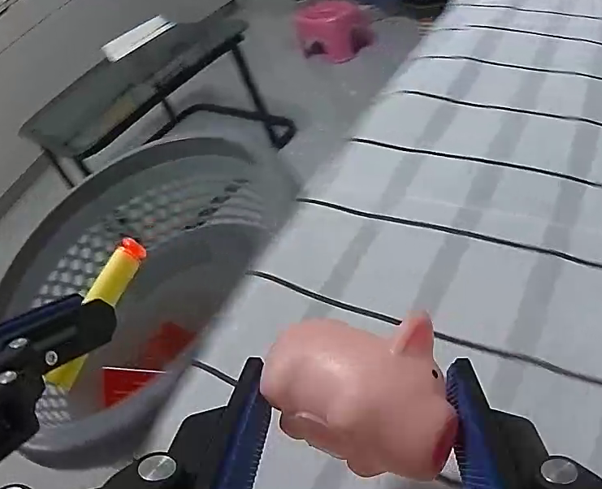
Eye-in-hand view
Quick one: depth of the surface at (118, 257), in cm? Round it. 20 centimeters.
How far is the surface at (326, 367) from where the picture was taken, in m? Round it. I'd estimate 0.09 meters.
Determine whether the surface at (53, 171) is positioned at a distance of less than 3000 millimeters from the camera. Yep
